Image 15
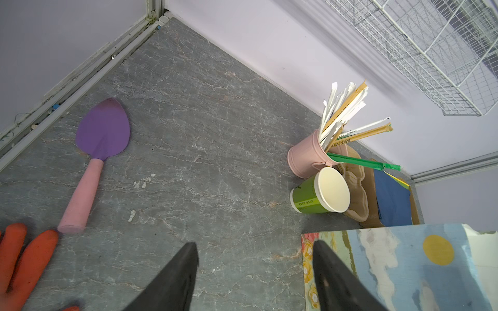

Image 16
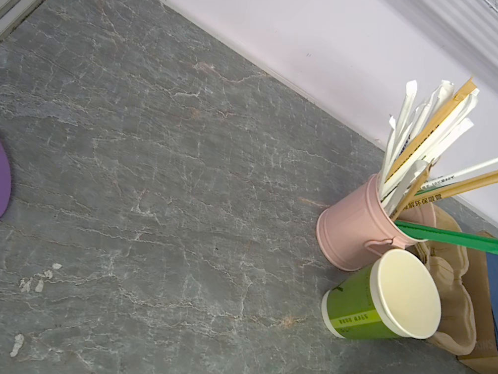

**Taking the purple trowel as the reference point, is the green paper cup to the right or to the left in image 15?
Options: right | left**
right

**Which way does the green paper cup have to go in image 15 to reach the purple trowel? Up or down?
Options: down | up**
up

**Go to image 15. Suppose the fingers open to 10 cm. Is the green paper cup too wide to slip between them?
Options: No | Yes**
No

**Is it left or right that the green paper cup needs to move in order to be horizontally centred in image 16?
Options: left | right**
left

